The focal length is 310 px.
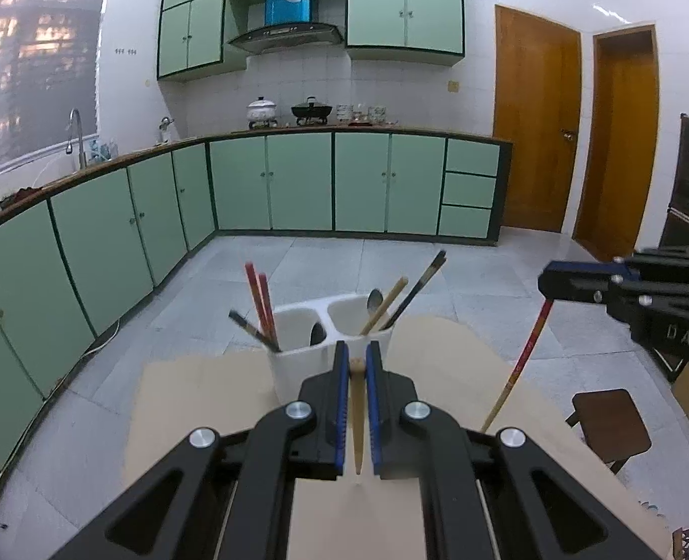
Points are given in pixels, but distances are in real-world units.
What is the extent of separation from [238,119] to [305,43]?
0.89 meters

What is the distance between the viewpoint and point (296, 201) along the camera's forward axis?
2.10 metres

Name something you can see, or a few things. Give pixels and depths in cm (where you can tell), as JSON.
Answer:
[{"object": "sink tap", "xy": [81, 153]}, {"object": "small dark stool", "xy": [609, 425]}, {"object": "red-topped chopstick", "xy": [521, 365]}, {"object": "tan table", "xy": [204, 400], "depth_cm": 38.0}, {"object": "plain wooden chopstick", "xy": [357, 430]}, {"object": "white two-compartment utensil holder", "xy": [305, 360], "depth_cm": 31.6}]

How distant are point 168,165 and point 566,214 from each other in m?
3.29

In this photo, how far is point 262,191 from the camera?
209.7 centimetres

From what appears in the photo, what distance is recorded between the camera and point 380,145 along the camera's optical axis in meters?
1.84

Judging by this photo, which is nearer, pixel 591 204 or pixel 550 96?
pixel 550 96

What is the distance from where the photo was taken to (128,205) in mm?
1239

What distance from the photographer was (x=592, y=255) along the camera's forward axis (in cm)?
201.3

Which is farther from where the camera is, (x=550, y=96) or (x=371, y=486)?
(x=550, y=96)

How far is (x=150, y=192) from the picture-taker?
4.624 ft

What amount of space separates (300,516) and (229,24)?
2.71 m

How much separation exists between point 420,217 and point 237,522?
2.13 m

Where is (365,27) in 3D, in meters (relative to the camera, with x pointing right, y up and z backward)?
(0.120, 1.641, -1.514)

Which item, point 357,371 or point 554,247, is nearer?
point 357,371

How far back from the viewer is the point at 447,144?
5.793 feet

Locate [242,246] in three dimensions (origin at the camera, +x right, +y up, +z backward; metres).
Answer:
(-0.728, 0.239, -2.116)

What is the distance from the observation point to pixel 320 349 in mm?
315
